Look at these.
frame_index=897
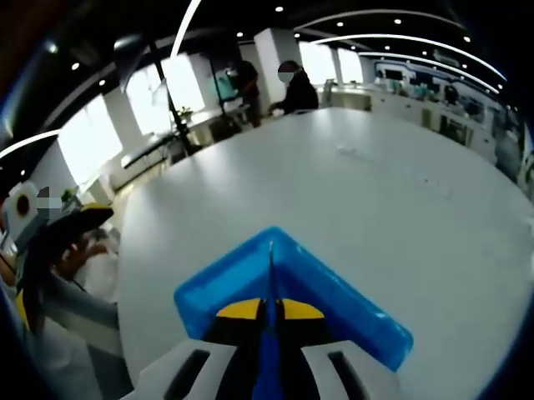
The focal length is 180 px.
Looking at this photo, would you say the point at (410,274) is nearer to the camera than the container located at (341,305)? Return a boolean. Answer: False
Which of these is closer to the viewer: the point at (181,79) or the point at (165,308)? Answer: Going with the point at (165,308).
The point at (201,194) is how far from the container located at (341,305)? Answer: ~343 millimeters
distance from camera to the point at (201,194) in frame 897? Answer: Roughly 369 millimeters from the viewpoint.
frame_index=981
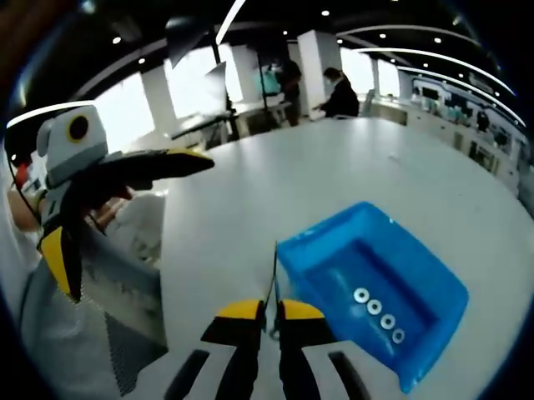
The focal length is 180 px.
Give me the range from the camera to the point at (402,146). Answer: That's 449 millimeters.
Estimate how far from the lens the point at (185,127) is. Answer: About 637 millimeters from the camera.
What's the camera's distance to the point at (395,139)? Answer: Close to 503 millimeters.
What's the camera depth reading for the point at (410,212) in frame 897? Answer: I'd say 210 millimeters.
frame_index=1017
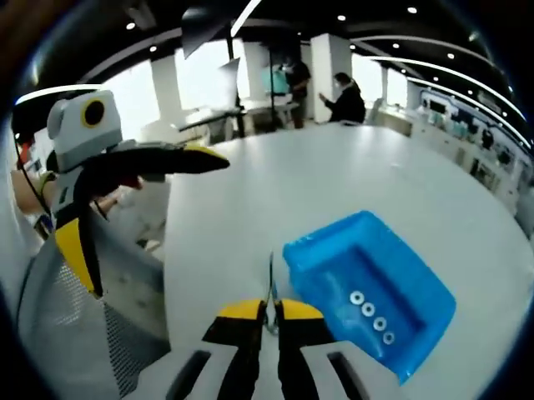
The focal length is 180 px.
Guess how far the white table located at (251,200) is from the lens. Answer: The depth is 322 millimeters.
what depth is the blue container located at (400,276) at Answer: Roughly 153 millimeters from the viewpoint.
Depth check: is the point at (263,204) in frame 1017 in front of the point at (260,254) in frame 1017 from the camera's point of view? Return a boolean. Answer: False
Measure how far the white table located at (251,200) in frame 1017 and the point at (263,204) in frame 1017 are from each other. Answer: I'd say 25 millimeters.
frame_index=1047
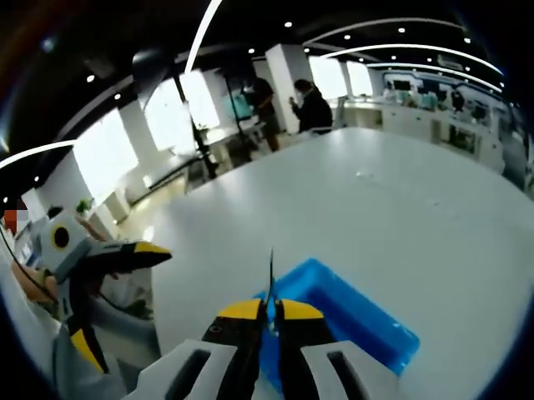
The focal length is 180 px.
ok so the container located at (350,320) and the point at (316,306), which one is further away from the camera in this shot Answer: Probably the point at (316,306).
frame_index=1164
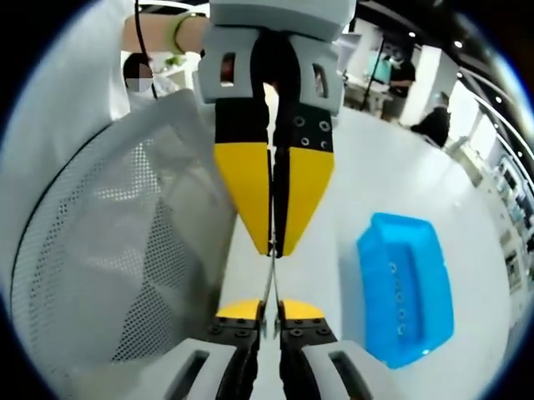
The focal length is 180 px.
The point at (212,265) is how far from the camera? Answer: The depth is 187 millimeters.
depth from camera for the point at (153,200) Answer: 136 millimeters, roughly.
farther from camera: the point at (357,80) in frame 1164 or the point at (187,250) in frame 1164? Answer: It would be the point at (357,80) in frame 1164.
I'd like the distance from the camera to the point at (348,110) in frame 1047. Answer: I'd estimate 2620 millimeters.
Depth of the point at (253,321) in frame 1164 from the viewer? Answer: The camera is 72 millimeters from the point at (253,321) in frame 1164.
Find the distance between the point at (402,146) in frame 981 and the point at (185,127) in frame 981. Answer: roughly 853 millimeters
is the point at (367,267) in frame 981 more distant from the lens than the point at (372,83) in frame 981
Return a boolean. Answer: False
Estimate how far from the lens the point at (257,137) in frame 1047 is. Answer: Approximately 2203 millimeters.
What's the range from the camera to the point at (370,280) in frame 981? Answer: Estimated at 159 millimeters.
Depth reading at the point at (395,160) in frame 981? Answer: I'd say 370 millimeters.
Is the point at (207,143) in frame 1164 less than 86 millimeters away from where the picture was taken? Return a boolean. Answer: False
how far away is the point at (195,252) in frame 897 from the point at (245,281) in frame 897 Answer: ~106 millimeters
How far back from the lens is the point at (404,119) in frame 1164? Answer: About 2378 millimeters.
